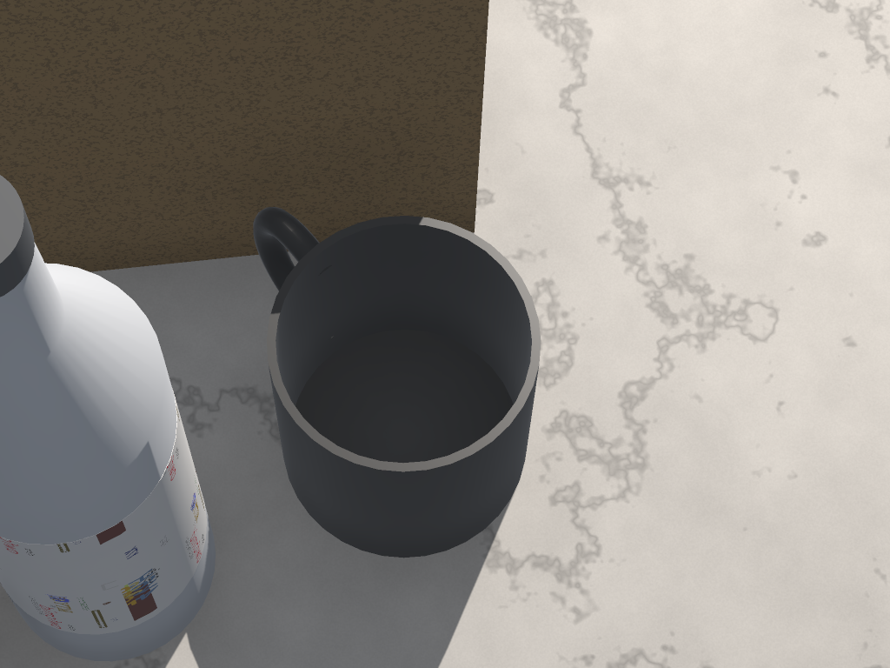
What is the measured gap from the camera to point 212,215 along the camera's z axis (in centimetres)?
85.0

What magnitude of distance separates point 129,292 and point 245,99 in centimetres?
14.0

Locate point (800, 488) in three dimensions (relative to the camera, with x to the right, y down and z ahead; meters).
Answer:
(0.132, 0.057, 0.857)

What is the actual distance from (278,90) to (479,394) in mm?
159

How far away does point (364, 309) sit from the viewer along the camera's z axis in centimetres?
84.7

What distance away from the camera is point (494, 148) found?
90.6 centimetres

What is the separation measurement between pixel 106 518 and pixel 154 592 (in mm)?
95

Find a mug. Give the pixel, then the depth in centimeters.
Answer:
(399,377), 86.6 centimeters

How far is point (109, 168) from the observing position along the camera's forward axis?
0.804 metres

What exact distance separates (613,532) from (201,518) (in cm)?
15.8

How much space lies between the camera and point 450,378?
34.11 inches

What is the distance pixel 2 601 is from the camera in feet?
2.747

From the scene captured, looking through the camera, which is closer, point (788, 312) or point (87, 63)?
point (87, 63)

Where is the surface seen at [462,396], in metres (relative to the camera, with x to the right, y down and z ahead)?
(0.007, 0.023, 0.864)

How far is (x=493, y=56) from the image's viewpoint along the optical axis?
921mm

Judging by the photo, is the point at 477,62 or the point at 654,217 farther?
the point at 654,217

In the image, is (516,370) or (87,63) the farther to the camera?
(516,370)

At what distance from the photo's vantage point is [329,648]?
83.3cm
